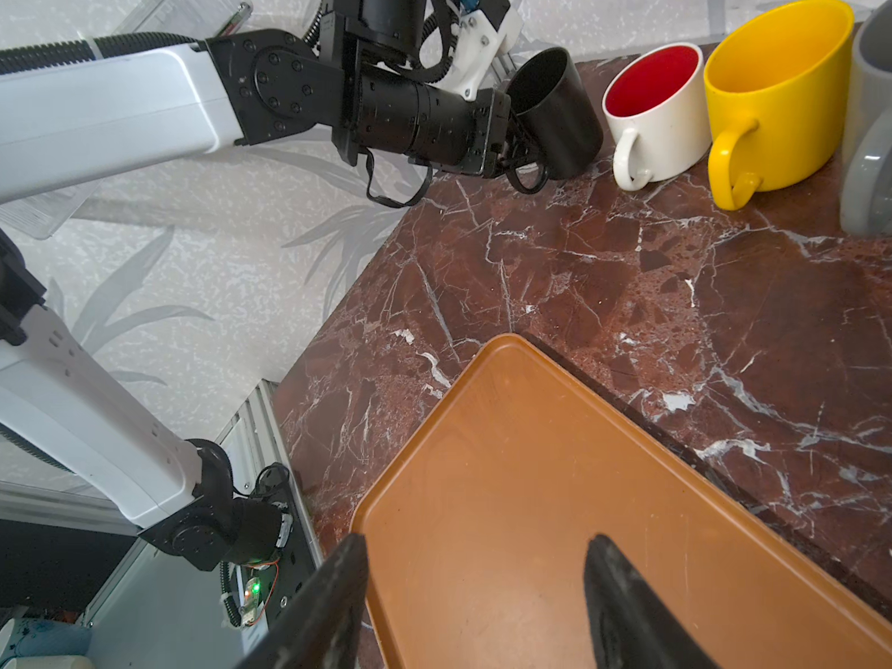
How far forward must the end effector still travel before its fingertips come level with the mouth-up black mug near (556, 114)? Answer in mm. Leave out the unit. 378
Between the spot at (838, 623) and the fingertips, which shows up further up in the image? the fingertips
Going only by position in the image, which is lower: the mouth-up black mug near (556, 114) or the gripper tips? the gripper tips
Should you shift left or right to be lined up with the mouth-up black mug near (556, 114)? right
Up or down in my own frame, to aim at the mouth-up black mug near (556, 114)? up
